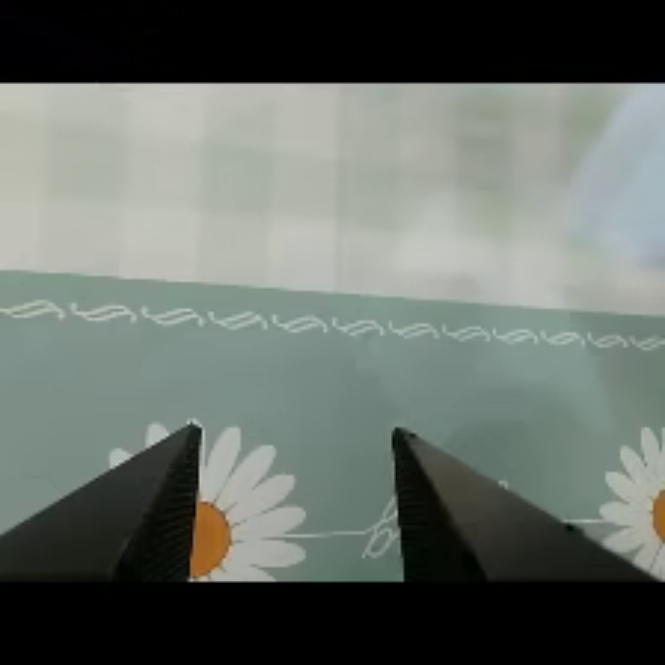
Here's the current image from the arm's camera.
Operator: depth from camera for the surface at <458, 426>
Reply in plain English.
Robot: Its depth is about 41.6 cm.
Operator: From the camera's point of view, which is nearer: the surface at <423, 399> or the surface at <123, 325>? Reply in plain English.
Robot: the surface at <123, 325>
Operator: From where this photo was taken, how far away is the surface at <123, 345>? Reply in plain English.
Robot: It's 35.6 cm away.
